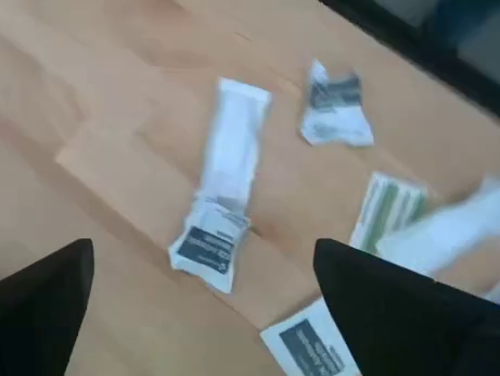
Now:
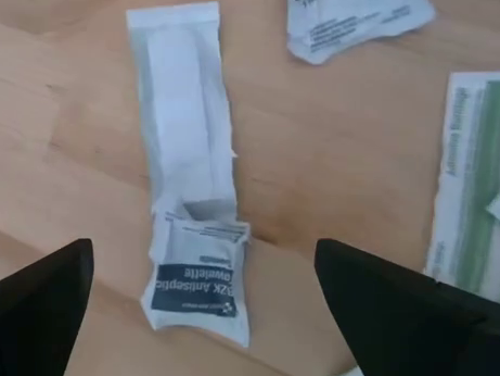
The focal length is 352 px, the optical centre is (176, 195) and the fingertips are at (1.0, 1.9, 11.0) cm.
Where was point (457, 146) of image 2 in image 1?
[367, 209]
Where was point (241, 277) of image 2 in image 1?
[236, 250]
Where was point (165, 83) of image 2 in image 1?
[227, 124]
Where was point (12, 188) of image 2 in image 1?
[97, 153]
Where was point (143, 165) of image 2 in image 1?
[198, 167]
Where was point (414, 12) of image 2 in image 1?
[365, 136]
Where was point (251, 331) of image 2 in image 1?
[231, 286]
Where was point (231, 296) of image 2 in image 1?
[228, 260]
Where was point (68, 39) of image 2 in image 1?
[171, 76]
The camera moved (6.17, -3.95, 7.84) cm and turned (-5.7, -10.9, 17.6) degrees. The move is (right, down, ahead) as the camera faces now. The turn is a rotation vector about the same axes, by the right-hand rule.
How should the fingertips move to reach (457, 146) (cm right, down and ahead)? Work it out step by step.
In image 1: (367, 209)
Lens distortion: small
Without the rotation = (367, 209) rotated by (5.7, 10.9, -17.6) degrees = (455, 96)
Disparity in y = 96 - 146 = -50 px
Pixels from centre = 96 - 195 = -99 px
Depth = (focal length * move down - pixels from centre * move ahead) / disparity = (352 * (-3.95) - (-99) * 7.84) / (-50) = (-1390.4 - (-776.16)) / (-50) = -614.24 / (-50) = 12.3 cm
Right of the camera = (x - centre x) * depth / focal length = (457 - 176) * 12.3 / 352 = 9.8 cm
Down from the camera = (y - centre y) * depth / focal length = (146 - 195) * 12.3 / 352 = -1.7 cm
Offset = (right, down, depth) - fingertips = (9.8, -1.7, 12.3) - (1.0, 1.9, 11.0) = (8.8, -3.6, 1.3) cm
If I closed now, would that point be between the fingertips? no
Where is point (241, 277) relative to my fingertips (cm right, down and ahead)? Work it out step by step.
In image 1: (236, 250)
Lens distortion: small
Without the rotation = (236, 250) rotated by (5.7, 10.9, -17.6) degrees = (316, 185)
Disparity in y = 185 - 277 = -92 px
Pixels from centre = 185 - 195 = -10 px
Depth = (focal length * move down - pixels from centre * move ahead) / disparity = (352 * (-3.95) - (-10) * 7.84) / (-92) = (-1390.4 - (-78.4)) / (-92) = -1312 / (-92) = 14.3 cm
Right of the camera = (x - centre x) * depth / focal length = (241 - 176) * 14.3 / 352 = 2.6 cm
Down from the camera = (y - centre y) * depth / focal length = (277 - 195) * 14.3 / 352 = 3.3 cm
Offset = (right, down, depth) - fingertips = (2.6, 3.3, 14.3) - (1.0, 1.9, 11.0) = (1.6, 1.4, 3.3) cm
If I closed now, would that point be between the fingertips? no
